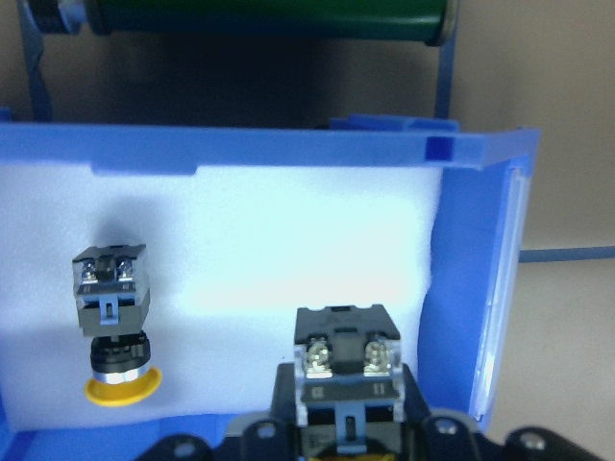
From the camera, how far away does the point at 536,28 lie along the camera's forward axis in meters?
0.28

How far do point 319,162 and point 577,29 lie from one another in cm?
24.6

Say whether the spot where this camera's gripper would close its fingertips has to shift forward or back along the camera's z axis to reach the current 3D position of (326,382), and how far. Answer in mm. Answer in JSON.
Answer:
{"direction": "back", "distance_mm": 39}

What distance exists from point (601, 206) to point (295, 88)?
241mm

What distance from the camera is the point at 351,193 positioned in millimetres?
268

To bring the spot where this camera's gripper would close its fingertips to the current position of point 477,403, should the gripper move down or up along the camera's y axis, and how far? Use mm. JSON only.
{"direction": "down", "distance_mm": 42}

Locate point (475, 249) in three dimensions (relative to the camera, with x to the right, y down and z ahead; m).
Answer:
(0.092, 0.010, 0.248)

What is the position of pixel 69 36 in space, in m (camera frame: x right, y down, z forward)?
(-0.129, -0.104, 0.239)

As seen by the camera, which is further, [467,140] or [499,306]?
[499,306]

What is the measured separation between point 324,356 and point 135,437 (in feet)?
0.68

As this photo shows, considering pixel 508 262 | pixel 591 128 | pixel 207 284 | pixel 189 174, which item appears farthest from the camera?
pixel 591 128

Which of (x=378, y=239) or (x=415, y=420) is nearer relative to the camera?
(x=415, y=420)

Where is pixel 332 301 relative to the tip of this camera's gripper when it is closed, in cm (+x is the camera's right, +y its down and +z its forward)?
(0.2, -1.3, 12.3)

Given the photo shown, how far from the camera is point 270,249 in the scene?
268 millimetres

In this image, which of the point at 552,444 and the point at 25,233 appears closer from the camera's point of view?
the point at 552,444

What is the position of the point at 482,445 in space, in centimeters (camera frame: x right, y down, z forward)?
(4.0, 5.0, 10.3)

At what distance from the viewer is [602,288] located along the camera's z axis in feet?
1.15

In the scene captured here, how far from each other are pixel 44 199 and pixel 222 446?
0.20m

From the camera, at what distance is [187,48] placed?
25.0 centimetres

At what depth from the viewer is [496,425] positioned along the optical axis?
37.0cm

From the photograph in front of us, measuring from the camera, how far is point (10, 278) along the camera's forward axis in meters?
0.25

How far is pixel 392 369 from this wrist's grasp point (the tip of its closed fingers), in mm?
44

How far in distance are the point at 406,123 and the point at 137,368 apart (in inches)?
7.13

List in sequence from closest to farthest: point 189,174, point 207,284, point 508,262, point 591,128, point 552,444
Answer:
point 552,444
point 189,174
point 508,262
point 207,284
point 591,128

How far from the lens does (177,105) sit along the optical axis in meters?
0.26

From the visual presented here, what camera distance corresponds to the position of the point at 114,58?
24.5 cm

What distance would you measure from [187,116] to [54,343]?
0.504ft
